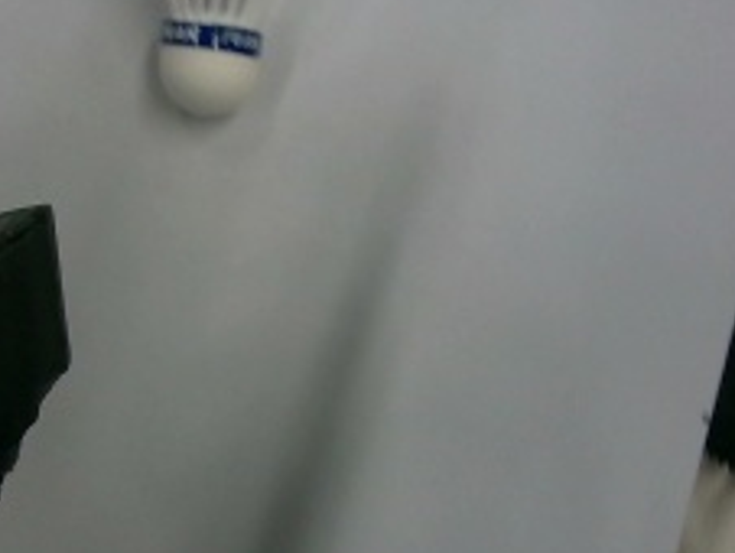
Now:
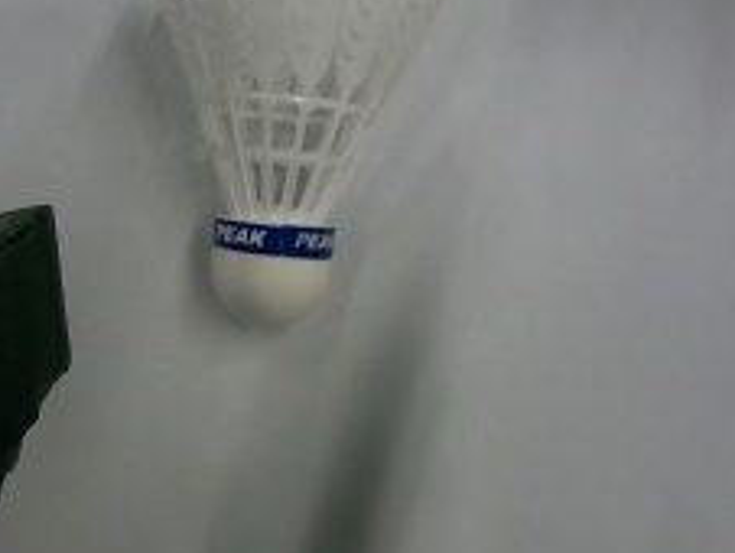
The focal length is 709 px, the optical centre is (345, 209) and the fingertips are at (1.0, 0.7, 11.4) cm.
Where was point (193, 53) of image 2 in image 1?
out of view
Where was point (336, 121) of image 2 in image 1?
out of view
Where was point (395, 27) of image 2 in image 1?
out of view
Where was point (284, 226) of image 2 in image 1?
[216, 24]
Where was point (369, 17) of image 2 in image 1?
out of view
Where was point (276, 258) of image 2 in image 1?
[211, 52]
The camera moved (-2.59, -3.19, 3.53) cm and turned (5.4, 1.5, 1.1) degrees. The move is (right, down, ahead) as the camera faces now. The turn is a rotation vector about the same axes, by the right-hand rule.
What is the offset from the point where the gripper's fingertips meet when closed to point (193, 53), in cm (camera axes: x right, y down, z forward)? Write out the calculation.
Match in image 1: out of view, so can't triangulate
Depth ≈ 13.9 cm
Right of the camera = (x - centre x) * depth / focal length = (193 - 345) * 13.9 / 709 = -3.0 cm
Down from the camera = (y - centre y) * depth / focal length = (53 - 209) * 13.9 / 709 = -3.1 cm
From the fingertips = (right, down, depth) - fingertips = (-3.0, -3.1, 13.9) - (1.0, 0.7, 11.4) = (-4.0, -3.8, 2.5) cm
Between the fingers? no
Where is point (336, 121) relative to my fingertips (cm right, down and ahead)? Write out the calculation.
Match in image 1: out of view, so can't triangulate
Depth ≈ 13.9 cm
Right of the camera = (x - centre x) * depth / focal length = (336 - 345) * 13.9 / 709 = -0.2 cm
Down from the camera = (y - centre y) * depth / focal length = (121 - 209) * 13.9 / 709 = -1.7 cm
From the fingertips = (right, down, depth) - fingertips = (-0.2, -1.7, 13.9) - (1.0, 0.7, 11.4) = (-1.2, -2.4, 2.5) cm
Between the fingers? no
